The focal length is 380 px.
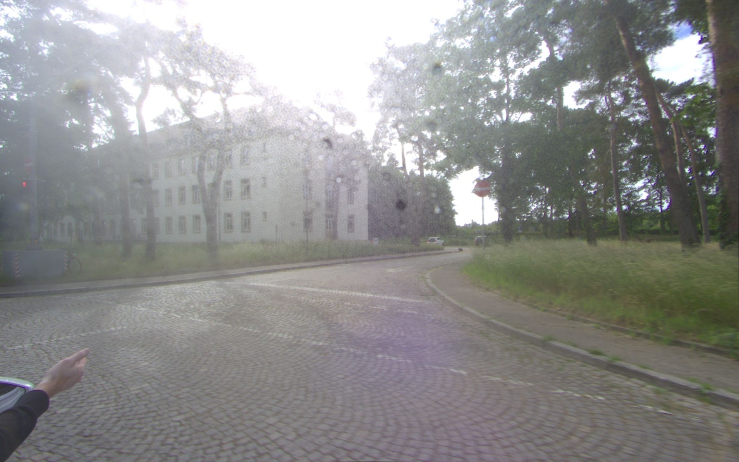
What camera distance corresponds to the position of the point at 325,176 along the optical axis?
147 feet

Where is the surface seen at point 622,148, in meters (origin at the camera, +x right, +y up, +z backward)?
(28.03, 9.60, -41.90)

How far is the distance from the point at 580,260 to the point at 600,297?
1.32m

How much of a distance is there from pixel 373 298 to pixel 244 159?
121ft

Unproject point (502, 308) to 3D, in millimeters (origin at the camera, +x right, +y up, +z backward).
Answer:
(2770, -1413, -7895)

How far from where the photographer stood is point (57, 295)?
10.4 m

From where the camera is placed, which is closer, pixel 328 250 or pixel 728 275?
pixel 728 275

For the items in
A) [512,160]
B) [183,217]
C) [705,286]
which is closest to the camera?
[705,286]

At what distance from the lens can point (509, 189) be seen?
58.5 feet

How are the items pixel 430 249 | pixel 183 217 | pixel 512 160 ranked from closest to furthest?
pixel 512 160, pixel 430 249, pixel 183 217

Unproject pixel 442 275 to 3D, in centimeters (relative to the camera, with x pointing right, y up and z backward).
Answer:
(276, -138, -1435)

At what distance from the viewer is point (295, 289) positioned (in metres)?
11.2

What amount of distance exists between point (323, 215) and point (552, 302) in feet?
125

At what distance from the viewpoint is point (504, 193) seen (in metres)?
18.2

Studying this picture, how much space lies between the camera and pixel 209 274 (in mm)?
15157

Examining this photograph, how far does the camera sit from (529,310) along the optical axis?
7.64 metres

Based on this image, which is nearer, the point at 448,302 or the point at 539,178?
the point at 448,302

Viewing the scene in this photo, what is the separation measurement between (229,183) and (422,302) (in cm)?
4115

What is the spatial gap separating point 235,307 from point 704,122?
9.59 meters

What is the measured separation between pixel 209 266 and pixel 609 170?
4397cm

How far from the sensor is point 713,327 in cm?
511

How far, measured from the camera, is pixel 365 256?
2746cm

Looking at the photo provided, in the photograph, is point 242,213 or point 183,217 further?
point 183,217
